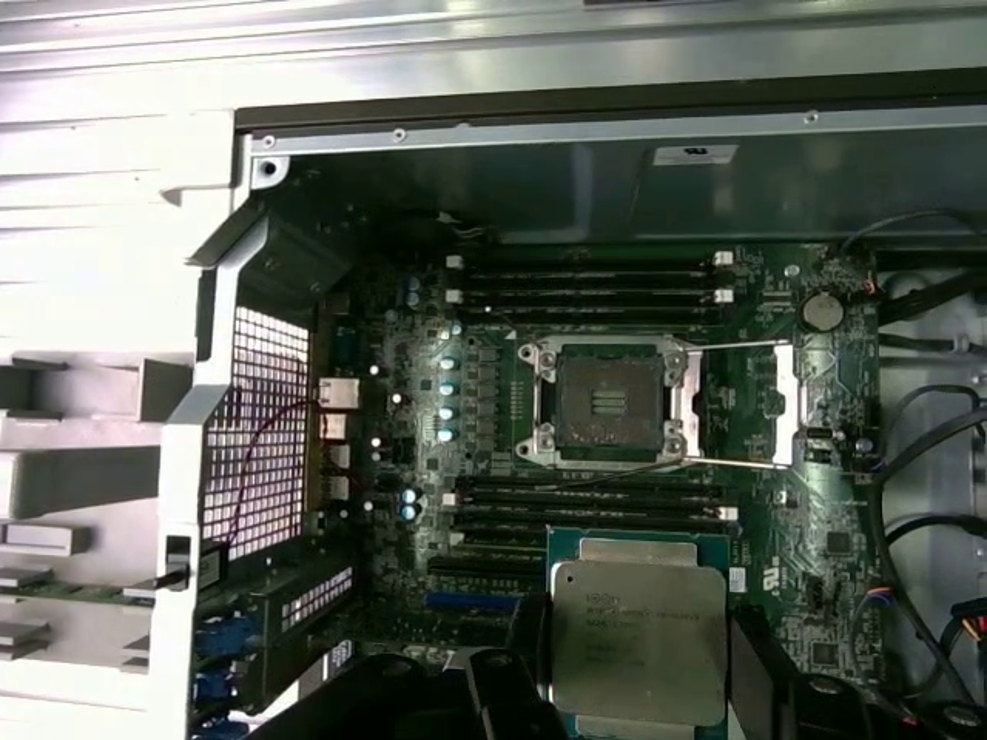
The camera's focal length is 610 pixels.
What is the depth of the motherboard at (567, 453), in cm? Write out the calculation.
True span ≈ 28.7 cm
Opposite edges: (321, 446), (877, 462)
Span in pixels = √((877 − 321)² + (462 − 446)²) = 556 px
Distance from the camera = focal length × true span ÷ span in pixels = 610 × 28.7 ÷ 556 = 31.5 cm
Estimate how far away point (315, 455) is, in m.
0.330
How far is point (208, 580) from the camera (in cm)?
21.9
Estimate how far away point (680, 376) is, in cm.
31.9
